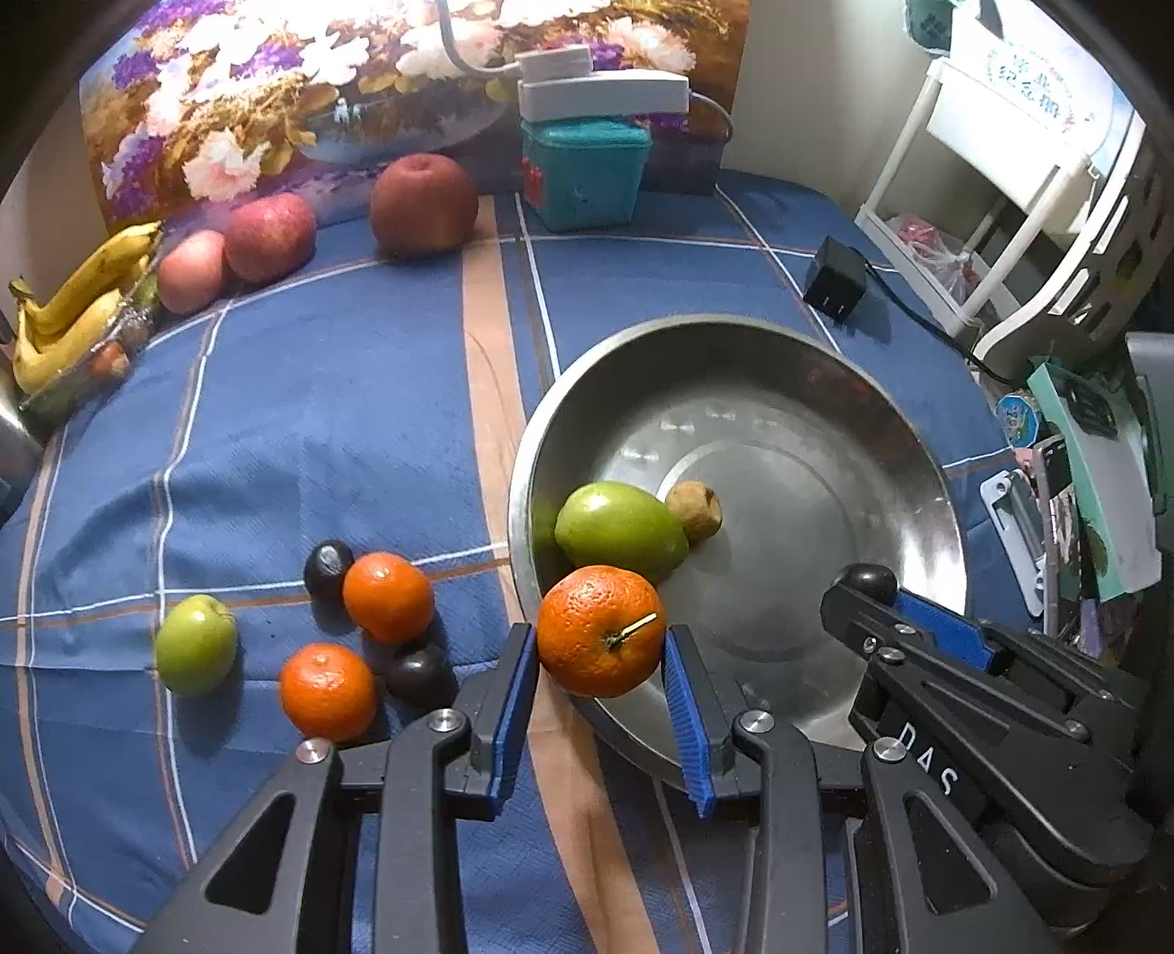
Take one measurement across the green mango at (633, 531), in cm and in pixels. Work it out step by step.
Physical span ≈ 5.3 cm
Edge pixels: (558, 515), (687, 544)
Span in the image = √((687 − 558)² + (544 − 515)²) = 132 px
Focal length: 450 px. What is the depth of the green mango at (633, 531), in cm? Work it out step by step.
Depth = focal length × physical span ÷ span in the image = 450 × 5.3 ÷ 132 = 18.1 cm
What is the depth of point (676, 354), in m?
0.219
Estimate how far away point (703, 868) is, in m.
0.144
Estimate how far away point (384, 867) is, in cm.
4.2
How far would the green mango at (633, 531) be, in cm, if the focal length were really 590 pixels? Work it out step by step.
Depth = focal length × physical span ÷ span in the image = 590 × 5.3 ÷ 132 = 23.7 cm
